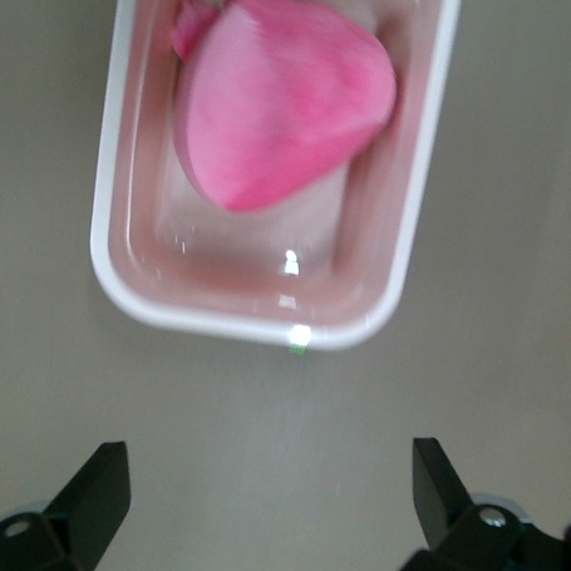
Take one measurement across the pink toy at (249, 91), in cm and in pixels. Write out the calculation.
Real span ≈ 17.1 cm
Edge pixels: (174, 130), (367, 31)
Span in the image = √((367 - 174)² + (130 - 31)²) = 217 px
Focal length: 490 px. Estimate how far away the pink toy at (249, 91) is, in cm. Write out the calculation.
Distance = focal length × real span / span in the image = 490 × 17.1 / 217 = 38.6 cm
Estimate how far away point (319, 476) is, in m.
0.540
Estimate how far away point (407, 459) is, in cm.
54.9
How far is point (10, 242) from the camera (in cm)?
46.0
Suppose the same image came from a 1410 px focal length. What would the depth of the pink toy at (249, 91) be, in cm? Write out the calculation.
Distance = focal length × real span / span in the image = 1410 × 17.1 / 217 = 111.1 cm
